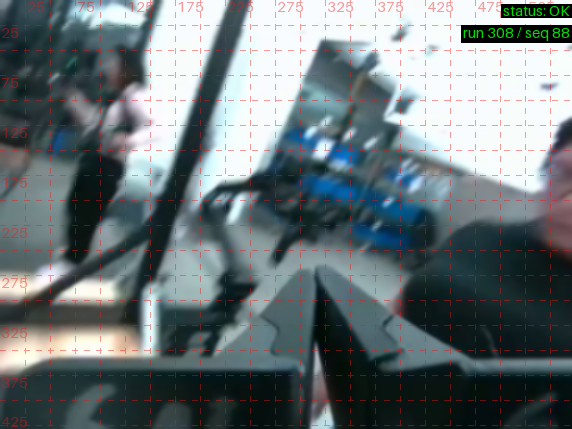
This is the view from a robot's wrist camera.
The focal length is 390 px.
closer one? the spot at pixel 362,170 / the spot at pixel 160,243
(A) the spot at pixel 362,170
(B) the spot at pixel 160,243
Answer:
B
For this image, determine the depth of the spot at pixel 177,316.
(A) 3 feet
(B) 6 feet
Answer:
A
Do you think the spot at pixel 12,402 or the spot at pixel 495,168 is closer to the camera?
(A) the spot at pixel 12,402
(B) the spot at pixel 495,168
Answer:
A
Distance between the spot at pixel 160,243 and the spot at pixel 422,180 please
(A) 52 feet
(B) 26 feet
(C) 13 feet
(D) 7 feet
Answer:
C
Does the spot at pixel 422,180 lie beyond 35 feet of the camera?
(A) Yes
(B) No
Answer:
B
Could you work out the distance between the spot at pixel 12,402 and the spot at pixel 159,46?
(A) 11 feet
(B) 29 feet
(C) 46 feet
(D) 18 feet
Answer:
A
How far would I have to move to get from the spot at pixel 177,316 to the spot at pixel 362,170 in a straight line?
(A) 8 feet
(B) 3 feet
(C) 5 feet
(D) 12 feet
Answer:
D
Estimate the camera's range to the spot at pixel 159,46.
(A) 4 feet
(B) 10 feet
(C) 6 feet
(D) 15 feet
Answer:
B
